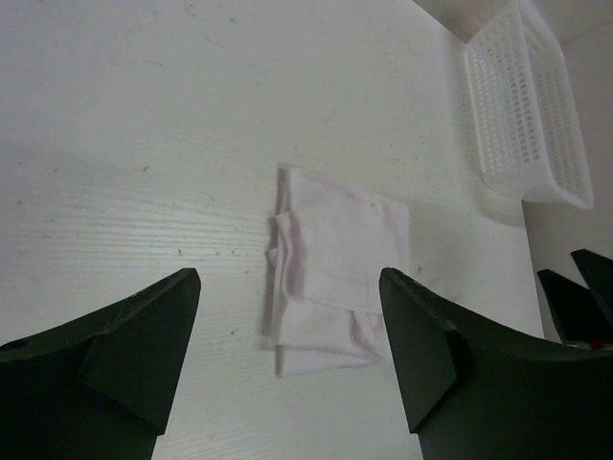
[INFO] camera-to-pixel (517,245) distance (centimeters): 66.7
[INFO] depth to pixel (196,427) (centimeters): 25.7
[INFO] camera range to pixel (582,114) (centimeters): 70.1
[INFO] pixel (210,77) camera distance (centimeters): 31.5
[INFO] farther of pixel (74,241) and pixel (593,228): pixel (593,228)
[INFO] pixel (332,34) camera range (centimeters): 43.2
